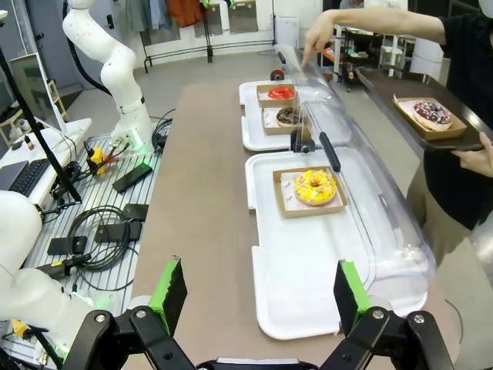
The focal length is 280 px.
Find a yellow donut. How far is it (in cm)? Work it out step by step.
Location: (316, 188)
Opposite edges: (295, 187), (336, 187)
Apparent span = 336 − 295 = 41 px
True span ≈ 9.1 cm
Distance from the camera = focal length × true span ÷ apparent span = 280 × 9.1 ÷ 41 = 62.1 cm
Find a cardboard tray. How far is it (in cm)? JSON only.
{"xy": [337, 203], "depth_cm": 58.4}
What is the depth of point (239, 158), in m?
0.752
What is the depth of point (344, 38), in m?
2.742
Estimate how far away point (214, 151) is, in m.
0.786
